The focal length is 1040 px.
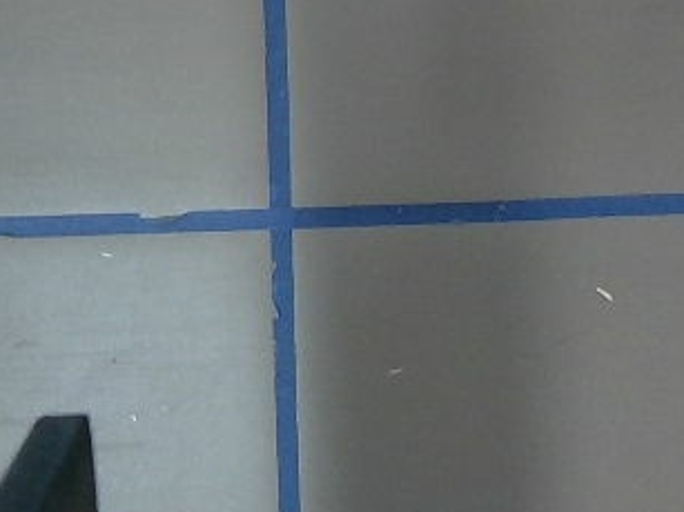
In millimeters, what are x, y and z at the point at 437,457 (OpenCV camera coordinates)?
(45, 94, 496)

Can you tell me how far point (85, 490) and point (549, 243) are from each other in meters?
0.362

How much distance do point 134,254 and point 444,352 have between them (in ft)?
0.490

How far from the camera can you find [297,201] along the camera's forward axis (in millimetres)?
472

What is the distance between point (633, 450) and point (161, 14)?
0.975ft

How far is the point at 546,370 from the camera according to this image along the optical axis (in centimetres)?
49.0

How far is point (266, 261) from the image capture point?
476 millimetres

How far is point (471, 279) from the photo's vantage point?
48.1 cm

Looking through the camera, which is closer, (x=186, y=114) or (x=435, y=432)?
(x=186, y=114)

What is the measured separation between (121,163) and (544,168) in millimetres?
191

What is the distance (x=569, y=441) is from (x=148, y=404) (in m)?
0.197

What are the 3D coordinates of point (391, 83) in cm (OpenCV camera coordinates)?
(2.2, -7.7, 46.3)

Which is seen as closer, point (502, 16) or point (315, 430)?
point (502, 16)

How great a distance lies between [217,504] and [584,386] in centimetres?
18.1

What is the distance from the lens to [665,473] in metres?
0.501

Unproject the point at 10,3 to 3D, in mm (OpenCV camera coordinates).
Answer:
(-146, -111, 452)

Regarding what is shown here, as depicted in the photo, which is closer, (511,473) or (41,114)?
(41,114)

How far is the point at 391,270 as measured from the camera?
1.571ft

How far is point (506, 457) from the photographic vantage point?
49.7 cm

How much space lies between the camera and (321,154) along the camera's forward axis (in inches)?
18.43

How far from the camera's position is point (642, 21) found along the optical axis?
46.1 centimetres
